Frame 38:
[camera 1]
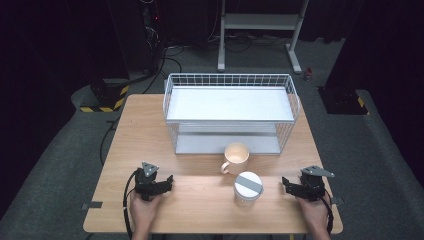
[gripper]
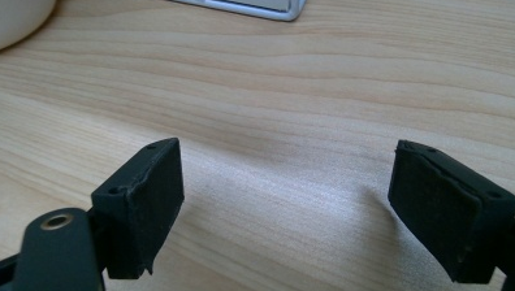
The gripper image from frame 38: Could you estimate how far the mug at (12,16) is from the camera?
15 centimetres

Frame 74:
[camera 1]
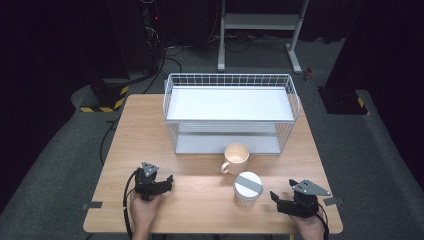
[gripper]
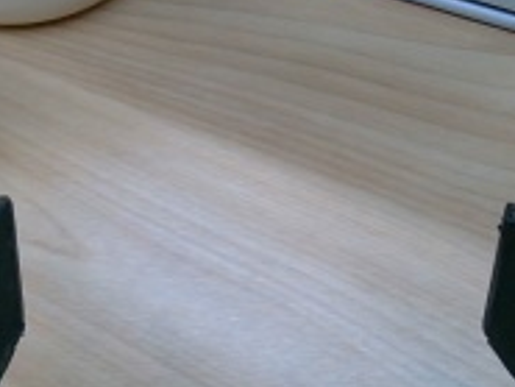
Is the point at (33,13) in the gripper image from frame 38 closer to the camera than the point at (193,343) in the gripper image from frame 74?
no

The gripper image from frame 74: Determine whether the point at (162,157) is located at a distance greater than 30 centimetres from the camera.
no

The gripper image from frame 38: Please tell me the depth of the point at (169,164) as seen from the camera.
8 centimetres

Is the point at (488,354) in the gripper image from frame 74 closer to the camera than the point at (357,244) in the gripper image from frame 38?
no

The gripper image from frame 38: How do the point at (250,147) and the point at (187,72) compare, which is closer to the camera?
the point at (250,147)

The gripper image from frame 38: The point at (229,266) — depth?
10 centimetres

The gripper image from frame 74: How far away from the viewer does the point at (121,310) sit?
14 centimetres

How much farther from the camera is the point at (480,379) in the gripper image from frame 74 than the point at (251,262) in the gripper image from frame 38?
3 centimetres

